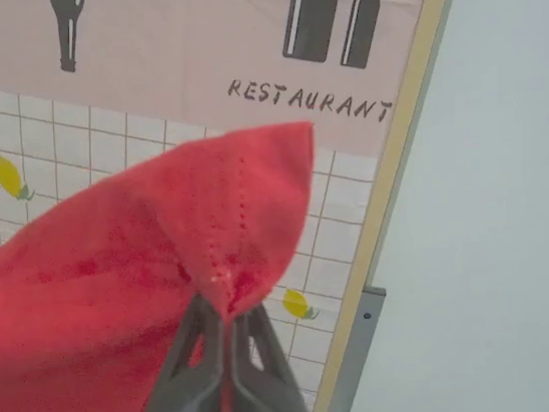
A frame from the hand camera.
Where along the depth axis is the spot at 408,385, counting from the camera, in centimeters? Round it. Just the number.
87
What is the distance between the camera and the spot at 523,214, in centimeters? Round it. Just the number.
74
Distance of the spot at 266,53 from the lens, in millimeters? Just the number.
559
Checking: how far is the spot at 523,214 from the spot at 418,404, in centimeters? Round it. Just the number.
38
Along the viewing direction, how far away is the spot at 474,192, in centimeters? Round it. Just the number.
75
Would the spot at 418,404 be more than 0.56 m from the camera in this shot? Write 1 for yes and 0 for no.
1
